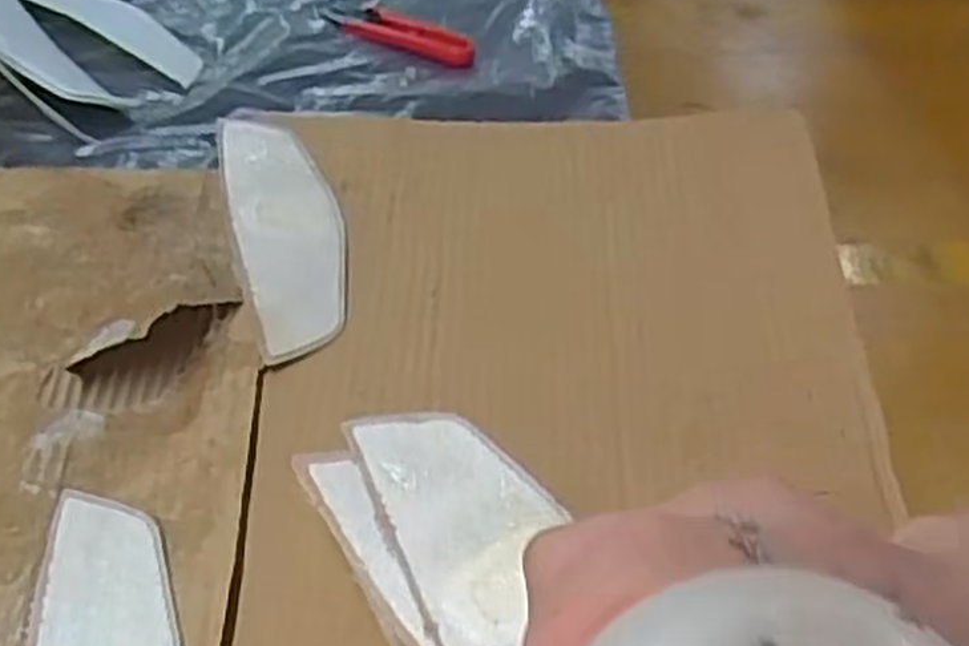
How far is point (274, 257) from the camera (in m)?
0.470
